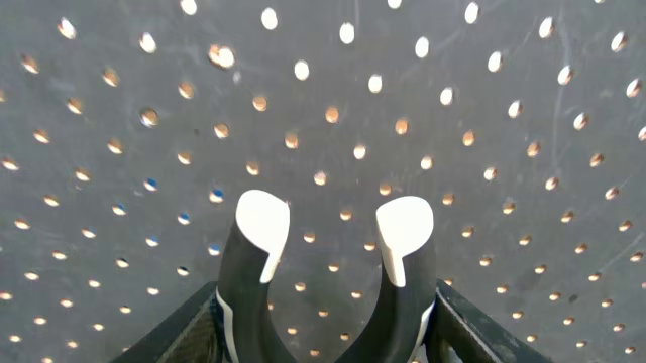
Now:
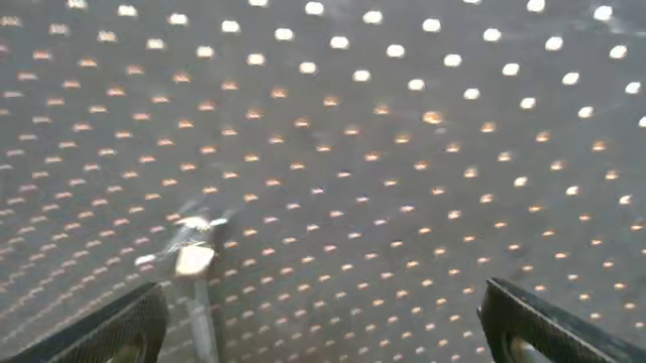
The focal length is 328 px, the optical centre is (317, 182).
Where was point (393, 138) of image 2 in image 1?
[183, 88]
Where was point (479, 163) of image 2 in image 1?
[307, 125]
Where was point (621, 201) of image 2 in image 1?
[486, 176]
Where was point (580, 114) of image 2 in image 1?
[420, 52]
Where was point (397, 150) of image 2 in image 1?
[193, 107]
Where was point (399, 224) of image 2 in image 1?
[220, 219]
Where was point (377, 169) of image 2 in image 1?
[171, 137]
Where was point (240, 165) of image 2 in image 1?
out of view
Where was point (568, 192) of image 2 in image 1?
[425, 164]
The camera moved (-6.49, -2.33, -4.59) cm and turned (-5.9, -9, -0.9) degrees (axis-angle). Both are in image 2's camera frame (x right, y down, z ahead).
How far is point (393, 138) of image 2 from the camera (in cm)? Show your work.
In image 1: (183, 88)
Lens distortion: small
With the camera's turn undone = (183, 88) rotated by (5.9, 9, 0.9) degrees = (238, 54)
Shift in x = 238 - 393 = -155 px
Pixels from centre = 238 - 317 = -79 px
Depth = (focal length * move right - pixels from centre * move ahead) / shift = (328 * (-6.49) - (-79) * (-4.59)) / (-155) = (-2128.72 - 362.61) / (-155) = -2491.33 / (-155) = 16.1 cm
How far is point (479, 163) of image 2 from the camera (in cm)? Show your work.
In image 1: (307, 125)
Lens distortion: small
With the camera's turn undone = (307, 125) rotated by (5.9, 9, 0.9) degrees = (360, 89)
Shift in x = 360 - 479 = -119 px
Pixels from centre = 360 - 317 = 43 px
Depth = (focal length * move right - pixels from centre * move ahead) / shift = (328 * (-6.49) - 43 * (-4.59)) / (-119) = (-2128.72 - (-197.37)) / (-119) = -1931.35 / (-119) = 16.2 cm
